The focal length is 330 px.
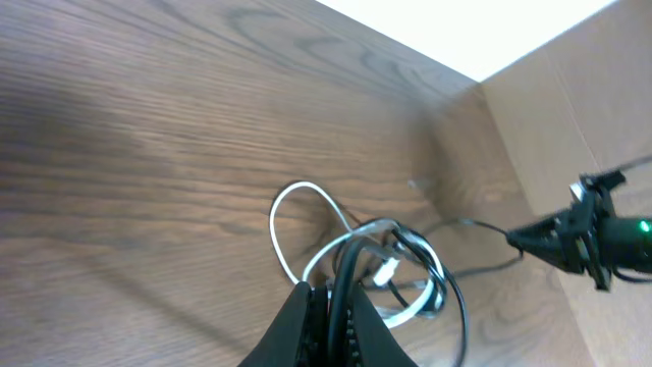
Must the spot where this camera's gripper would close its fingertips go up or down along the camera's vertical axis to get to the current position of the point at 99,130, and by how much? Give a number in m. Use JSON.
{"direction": "up", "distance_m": 0.073}

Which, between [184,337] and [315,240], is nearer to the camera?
[184,337]

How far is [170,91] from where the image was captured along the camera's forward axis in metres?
0.291

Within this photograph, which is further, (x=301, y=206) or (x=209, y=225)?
(x=301, y=206)

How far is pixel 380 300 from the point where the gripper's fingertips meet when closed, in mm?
299

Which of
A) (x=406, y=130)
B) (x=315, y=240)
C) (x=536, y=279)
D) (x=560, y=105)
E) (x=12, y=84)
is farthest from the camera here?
(x=560, y=105)

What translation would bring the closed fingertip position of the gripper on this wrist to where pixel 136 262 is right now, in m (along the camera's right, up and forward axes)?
(-0.133, -0.021, 0.133)

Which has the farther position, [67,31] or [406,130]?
[406,130]

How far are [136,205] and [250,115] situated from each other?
0.479ft

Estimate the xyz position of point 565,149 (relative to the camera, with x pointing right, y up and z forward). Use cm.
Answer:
(58.2, 8.5, 80.5)

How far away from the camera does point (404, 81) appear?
0.622 meters

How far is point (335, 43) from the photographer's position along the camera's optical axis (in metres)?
0.504

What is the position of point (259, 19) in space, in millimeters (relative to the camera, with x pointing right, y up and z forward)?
(-85, 201, 404)

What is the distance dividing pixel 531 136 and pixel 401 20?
498 millimetres

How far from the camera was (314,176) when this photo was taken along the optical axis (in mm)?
373

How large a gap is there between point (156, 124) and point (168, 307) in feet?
0.475

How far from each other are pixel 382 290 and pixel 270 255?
15.1 cm

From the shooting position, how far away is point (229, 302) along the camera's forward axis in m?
0.261

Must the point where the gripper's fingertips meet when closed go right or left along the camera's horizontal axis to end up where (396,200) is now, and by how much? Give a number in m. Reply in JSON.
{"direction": "right", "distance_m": 0.096}

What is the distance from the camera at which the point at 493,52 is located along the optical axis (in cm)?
81.1

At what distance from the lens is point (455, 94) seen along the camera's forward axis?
0.785m

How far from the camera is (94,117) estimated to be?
24.2 cm

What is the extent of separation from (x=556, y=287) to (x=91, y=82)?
96.3 cm

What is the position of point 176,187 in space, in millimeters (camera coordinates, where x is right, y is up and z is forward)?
(-122, -2, 265)

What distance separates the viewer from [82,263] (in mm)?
207

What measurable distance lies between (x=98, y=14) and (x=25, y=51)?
0.221 ft

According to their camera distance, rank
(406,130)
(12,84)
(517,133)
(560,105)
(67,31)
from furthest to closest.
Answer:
(517,133) > (560,105) > (406,130) > (67,31) > (12,84)
